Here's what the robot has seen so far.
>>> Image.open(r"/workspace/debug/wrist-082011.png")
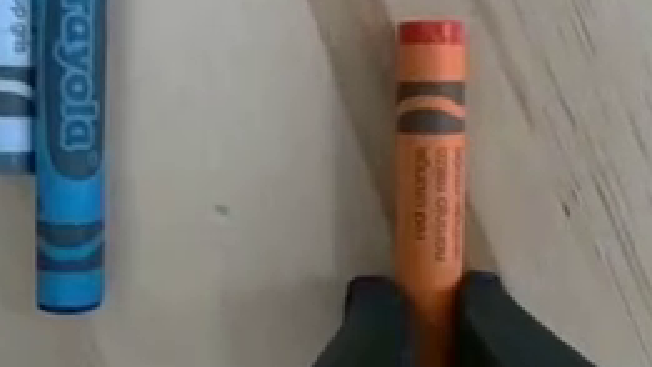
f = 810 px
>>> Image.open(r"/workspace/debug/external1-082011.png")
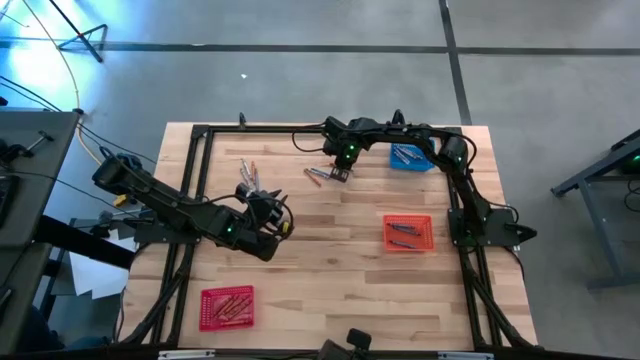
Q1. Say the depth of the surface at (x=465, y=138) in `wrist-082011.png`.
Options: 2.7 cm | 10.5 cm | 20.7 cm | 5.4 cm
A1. 10.5 cm

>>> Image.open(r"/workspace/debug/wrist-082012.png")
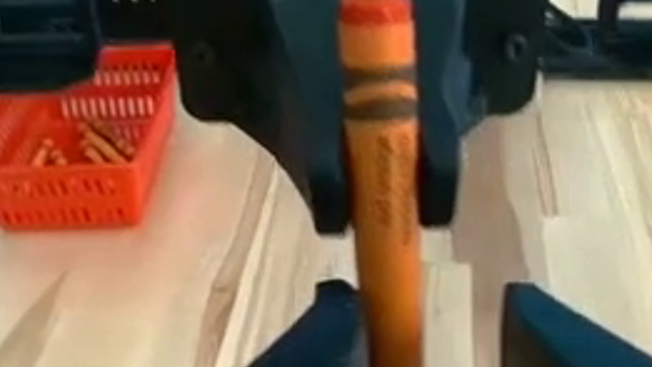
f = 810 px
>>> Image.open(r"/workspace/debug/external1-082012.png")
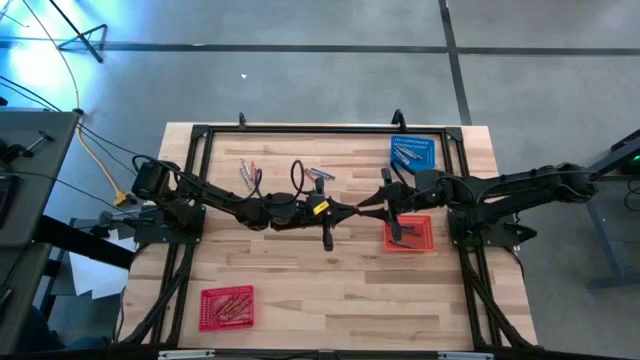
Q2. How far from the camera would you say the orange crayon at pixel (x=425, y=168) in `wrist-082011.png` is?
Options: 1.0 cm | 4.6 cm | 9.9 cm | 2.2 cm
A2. 9.9 cm

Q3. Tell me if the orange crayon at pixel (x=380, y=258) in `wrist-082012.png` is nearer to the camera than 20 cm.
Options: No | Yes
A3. Yes

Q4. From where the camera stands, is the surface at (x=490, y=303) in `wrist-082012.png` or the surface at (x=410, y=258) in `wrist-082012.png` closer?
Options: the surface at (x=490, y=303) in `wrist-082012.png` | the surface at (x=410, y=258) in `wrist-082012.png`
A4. the surface at (x=410, y=258) in `wrist-082012.png`

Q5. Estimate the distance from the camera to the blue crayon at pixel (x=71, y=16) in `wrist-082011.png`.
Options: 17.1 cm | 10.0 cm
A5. 10.0 cm

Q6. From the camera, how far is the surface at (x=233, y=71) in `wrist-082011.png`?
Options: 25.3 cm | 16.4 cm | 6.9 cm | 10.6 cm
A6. 10.6 cm

